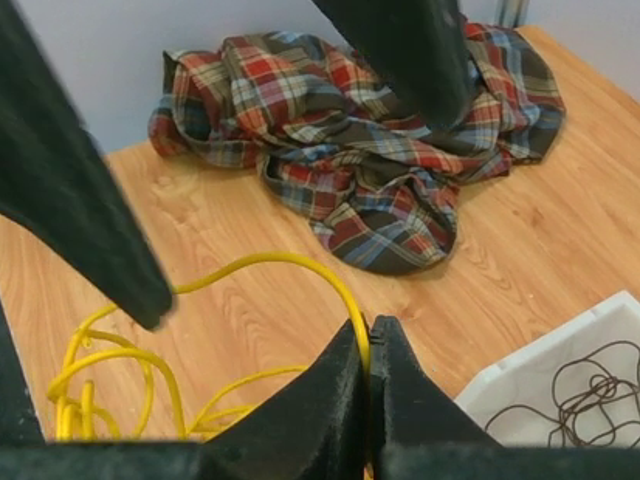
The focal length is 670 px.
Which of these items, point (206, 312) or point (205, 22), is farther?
point (205, 22)

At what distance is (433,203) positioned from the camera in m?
0.608

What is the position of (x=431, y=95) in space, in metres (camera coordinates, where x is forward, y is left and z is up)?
(0.146, -0.025, 0.032)

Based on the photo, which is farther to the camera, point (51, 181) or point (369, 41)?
point (369, 41)

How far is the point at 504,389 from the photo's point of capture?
456 millimetres

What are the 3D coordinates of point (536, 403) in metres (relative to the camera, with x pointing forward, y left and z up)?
(0.499, -0.169, -0.127)

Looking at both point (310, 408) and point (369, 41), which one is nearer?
point (310, 408)

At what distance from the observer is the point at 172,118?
2.116ft

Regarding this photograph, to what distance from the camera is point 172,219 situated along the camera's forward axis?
25.48 inches

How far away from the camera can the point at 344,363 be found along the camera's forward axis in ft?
0.361

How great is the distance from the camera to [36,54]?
0.092 meters

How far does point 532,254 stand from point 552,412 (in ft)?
0.540

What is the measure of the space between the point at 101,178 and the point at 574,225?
0.601 m

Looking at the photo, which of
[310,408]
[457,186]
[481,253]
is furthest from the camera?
[457,186]

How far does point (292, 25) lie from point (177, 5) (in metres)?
0.135

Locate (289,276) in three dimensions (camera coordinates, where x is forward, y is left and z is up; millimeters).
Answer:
(598, 25, -32)

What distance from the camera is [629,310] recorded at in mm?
469

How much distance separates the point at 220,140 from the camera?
0.655 m

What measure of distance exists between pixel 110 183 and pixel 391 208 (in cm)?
52.2

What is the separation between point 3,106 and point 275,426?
2.15 inches

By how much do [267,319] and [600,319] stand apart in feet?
0.878

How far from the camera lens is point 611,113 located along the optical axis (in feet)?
2.449

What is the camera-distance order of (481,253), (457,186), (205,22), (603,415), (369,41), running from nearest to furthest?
(369,41) < (603,415) < (481,253) < (457,186) < (205,22)
